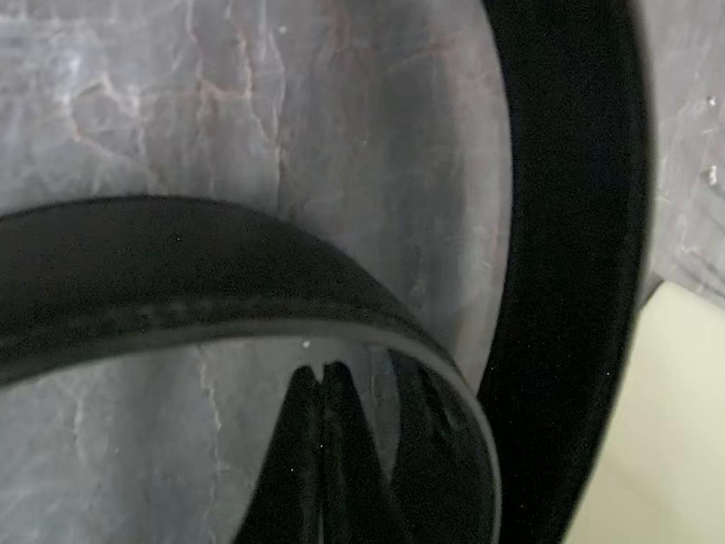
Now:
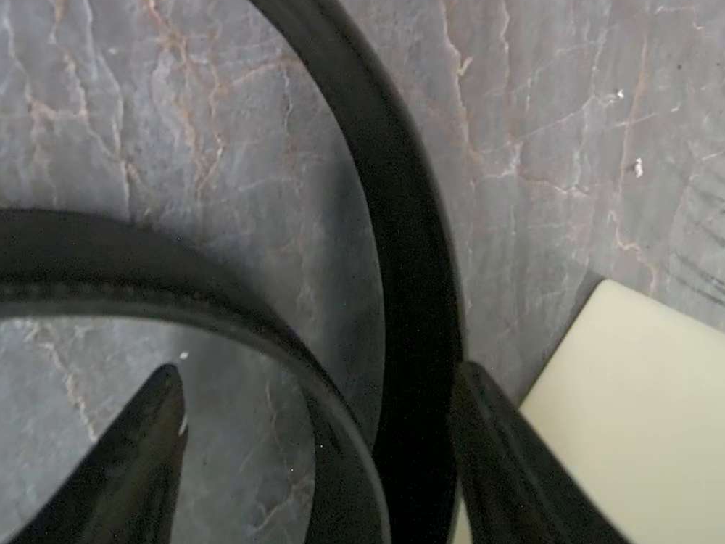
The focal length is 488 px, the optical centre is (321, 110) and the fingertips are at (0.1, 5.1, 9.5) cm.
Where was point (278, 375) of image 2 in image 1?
[384, 366]
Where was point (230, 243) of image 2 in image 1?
[362, 236]
